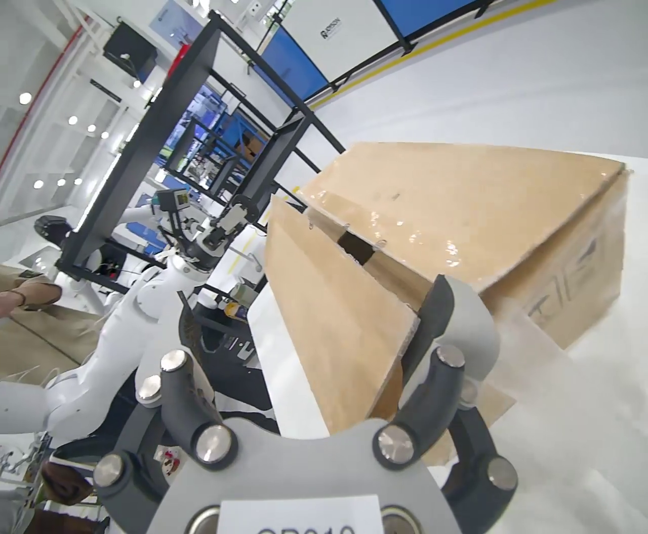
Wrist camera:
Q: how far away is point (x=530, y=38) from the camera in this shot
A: around 125.2 cm
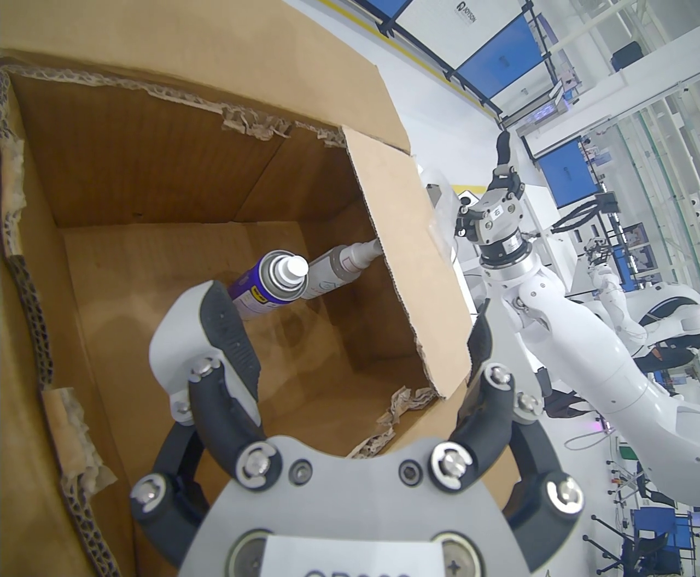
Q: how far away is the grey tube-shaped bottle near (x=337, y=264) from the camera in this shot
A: around 25.3 cm
